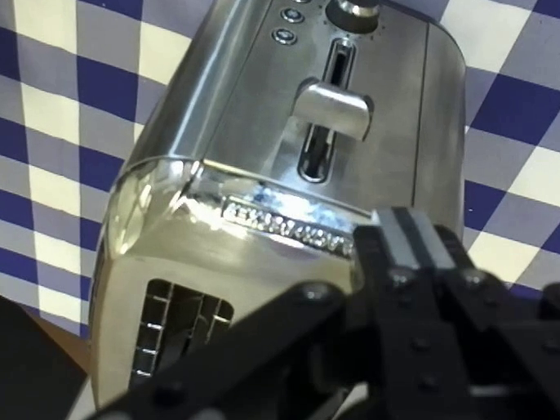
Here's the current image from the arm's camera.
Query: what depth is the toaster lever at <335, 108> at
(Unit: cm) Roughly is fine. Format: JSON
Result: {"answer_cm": 22}
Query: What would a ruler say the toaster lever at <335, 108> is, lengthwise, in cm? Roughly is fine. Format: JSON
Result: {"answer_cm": 3}
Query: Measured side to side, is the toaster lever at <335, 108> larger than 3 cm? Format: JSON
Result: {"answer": false}
